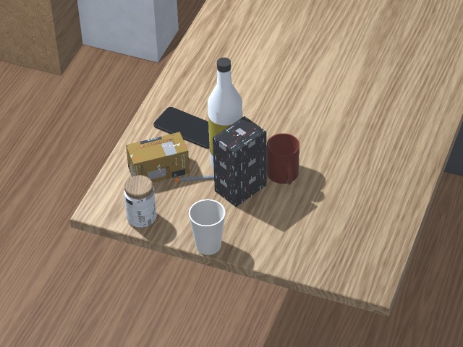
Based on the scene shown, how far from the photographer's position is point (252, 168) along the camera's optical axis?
9.704ft

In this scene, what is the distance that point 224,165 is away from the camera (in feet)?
9.625

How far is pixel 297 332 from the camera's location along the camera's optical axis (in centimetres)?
371.7

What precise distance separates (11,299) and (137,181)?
3.456ft

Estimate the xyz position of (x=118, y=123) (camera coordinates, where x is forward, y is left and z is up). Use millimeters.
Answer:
(4310, 360, 160)

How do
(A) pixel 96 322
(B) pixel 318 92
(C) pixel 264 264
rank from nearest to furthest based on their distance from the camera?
(C) pixel 264 264 → (B) pixel 318 92 → (A) pixel 96 322

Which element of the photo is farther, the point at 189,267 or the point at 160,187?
the point at 189,267

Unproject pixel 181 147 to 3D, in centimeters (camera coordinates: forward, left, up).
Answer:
(302.6, 11.2, 5.9)

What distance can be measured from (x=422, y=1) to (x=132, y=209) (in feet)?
3.427

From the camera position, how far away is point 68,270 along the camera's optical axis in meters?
3.888

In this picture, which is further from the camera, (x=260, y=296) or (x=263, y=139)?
(x=260, y=296)

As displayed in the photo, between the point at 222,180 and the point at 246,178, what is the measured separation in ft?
0.180

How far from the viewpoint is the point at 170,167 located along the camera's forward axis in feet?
9.962

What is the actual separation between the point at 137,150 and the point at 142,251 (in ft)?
3.126

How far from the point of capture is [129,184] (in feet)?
9.524

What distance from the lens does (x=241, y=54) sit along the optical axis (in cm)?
335.4

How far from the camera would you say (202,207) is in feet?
9.445

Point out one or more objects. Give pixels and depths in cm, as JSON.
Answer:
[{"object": "cup", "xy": [207, 225], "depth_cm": 281.8}, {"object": "phone", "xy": [184, 125], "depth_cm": 316.9}]
